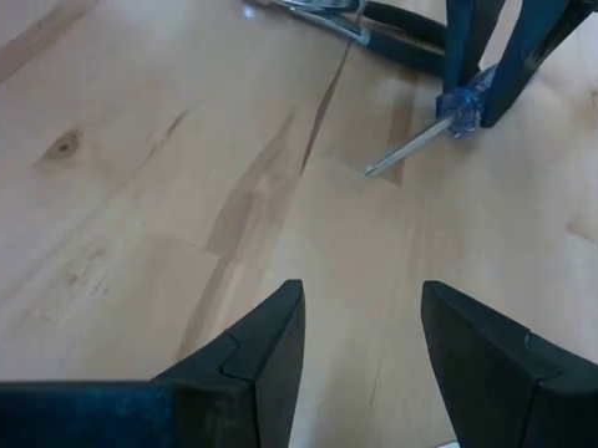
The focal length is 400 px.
| closer to camera (the point at (x=329, y=210) vs the point at (x=107, y=239)) | the point at (x=107, y=239) |
| the point at (x=42, y=152) depth from viewpoint | 14.7 cm |
| far object the point at (x=551, y=349) vs the point at (x=112, y=141) | the point at (x=112, y=141) |
| estimated depth of the point at (x=581, y=193) | 20.7 cm |
